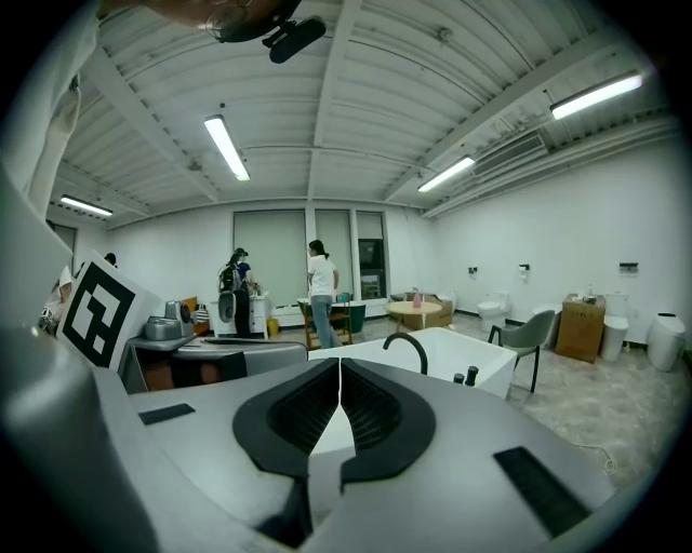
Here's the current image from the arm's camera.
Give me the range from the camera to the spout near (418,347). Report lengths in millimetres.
497 mm.

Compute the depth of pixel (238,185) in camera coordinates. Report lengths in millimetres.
2446 mm.

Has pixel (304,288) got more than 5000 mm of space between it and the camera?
No.

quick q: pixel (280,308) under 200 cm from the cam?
No.

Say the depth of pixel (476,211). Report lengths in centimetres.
272.9 cm.

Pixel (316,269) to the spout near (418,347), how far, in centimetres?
161.7 cm.

